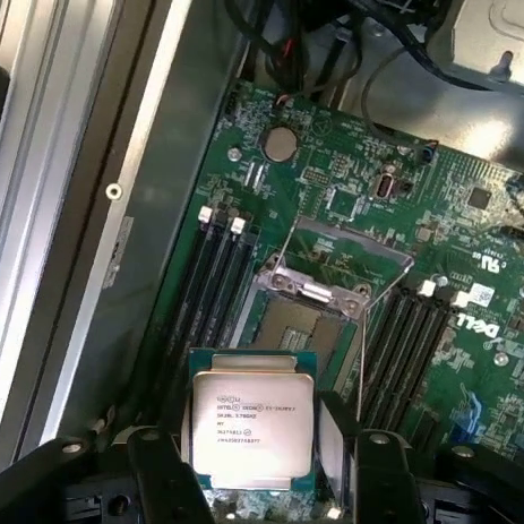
real distance the green board located at column 456, row 242 to the square silver metal cpu cover located at column 252, row 418: 192 millimetres
sensor-to-square silver metal cpu cover distance: 139 millimetres
viewer distance to the green board: 263 millimetres
width across the square silver metal cpu cover: 38 millimetres
